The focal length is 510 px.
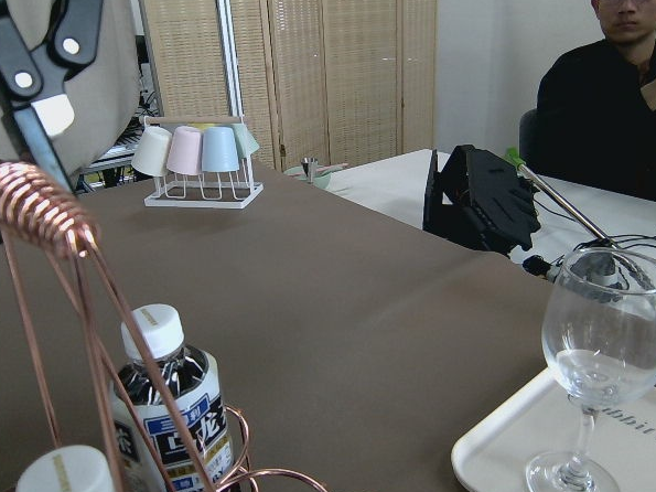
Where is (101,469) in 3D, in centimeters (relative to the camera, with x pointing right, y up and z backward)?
(-8.2, -8.1, -18.5)

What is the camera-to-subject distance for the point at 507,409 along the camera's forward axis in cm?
48.3

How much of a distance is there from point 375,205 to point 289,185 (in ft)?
0.80

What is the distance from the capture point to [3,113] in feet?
0.53

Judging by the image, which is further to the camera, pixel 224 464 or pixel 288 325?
pixel 288 325

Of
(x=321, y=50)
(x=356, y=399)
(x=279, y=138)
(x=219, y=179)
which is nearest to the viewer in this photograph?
(x=356, y=399)

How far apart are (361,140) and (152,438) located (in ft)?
7.10

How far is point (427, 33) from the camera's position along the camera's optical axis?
2.43 metres

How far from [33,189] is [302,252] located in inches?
27.45

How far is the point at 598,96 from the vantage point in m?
1.38

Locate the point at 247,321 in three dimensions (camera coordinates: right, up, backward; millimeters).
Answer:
(-104, -97, -655)

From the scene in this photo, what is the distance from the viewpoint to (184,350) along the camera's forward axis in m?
0.30

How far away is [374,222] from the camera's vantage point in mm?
932

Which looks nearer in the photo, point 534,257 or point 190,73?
point 534,257

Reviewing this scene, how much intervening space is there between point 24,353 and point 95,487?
0.52 metres

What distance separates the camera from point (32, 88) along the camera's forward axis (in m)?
0.16

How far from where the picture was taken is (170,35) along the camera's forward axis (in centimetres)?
165.9

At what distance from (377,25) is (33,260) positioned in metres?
1.81

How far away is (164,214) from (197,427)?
2.648 feet

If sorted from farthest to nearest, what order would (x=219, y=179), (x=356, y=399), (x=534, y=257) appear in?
(x=219, y=179) > (x=534, y=257) > (x=356, y=399)

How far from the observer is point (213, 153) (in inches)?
39.18

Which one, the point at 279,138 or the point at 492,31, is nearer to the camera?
the point at 279,138

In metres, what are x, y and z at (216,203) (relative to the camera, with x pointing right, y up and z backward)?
(-0.231, 0.088, -1.055)
